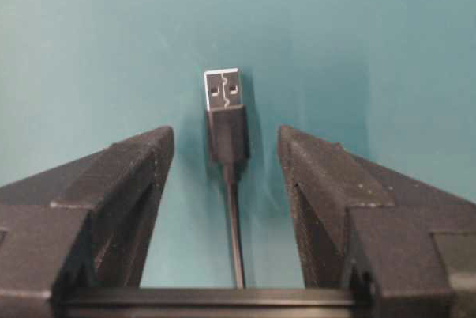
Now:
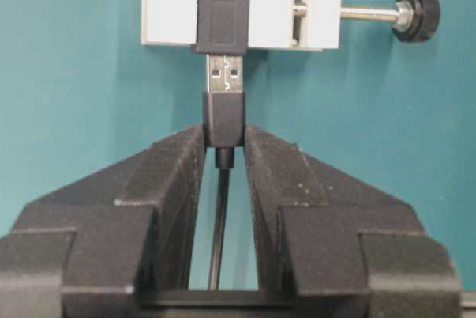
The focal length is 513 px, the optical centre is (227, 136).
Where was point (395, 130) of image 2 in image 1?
out of view
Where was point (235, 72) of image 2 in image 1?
moved
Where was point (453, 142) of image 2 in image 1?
out of view
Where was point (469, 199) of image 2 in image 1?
out of view
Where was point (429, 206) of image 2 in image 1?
out of view
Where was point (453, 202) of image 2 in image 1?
out of view
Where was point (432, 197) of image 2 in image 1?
out of view
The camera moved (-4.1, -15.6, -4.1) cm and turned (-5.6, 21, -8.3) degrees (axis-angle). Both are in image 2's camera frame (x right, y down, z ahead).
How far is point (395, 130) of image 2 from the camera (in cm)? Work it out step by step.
Match in image 1: out of view, so can't triangulate
Depth by eye ≈ 8.3 cm
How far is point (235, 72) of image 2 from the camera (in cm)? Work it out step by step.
Match in image 1: it moved, so can't triangulate
Depth by eye ≈ 7.4 cm
